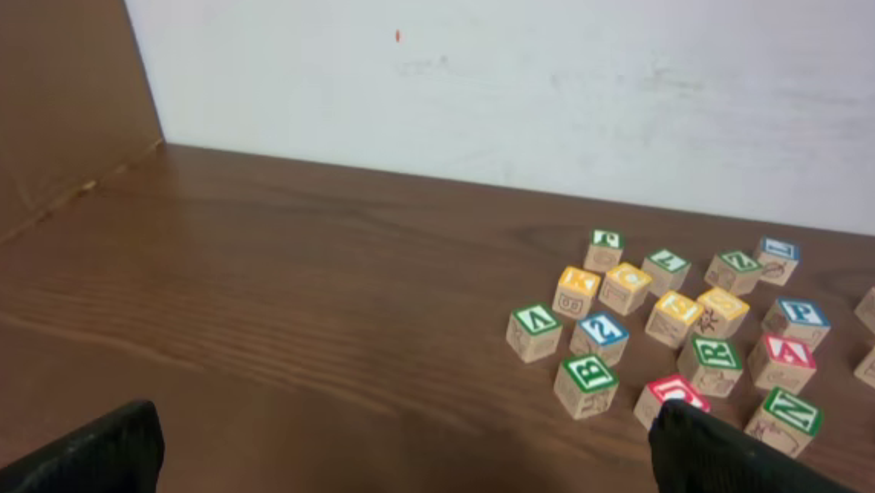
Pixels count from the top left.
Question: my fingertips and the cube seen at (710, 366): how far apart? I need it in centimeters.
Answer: Around 34.0 centimeters

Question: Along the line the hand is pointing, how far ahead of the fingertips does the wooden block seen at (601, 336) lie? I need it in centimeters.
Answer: Around 23.9 centimeters

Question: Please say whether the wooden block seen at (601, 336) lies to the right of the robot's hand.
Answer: Yes

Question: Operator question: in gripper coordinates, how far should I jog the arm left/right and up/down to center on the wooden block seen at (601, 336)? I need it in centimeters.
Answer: Right 15.0 centimeters; down 14.9 centimeters

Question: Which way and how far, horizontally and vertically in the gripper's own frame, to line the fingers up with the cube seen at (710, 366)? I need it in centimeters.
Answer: Right 21.9 centimeters; down 15.5 centimeters

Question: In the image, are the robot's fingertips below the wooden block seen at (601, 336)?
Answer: Yes

